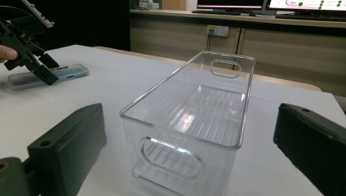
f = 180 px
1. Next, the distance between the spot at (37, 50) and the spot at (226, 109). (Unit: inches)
16.7
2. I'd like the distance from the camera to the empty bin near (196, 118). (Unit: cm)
27.4
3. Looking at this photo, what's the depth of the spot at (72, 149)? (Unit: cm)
6.1
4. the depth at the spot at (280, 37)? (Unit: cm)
128.8
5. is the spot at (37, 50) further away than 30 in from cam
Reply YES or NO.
NO
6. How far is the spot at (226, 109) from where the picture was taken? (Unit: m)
0.297
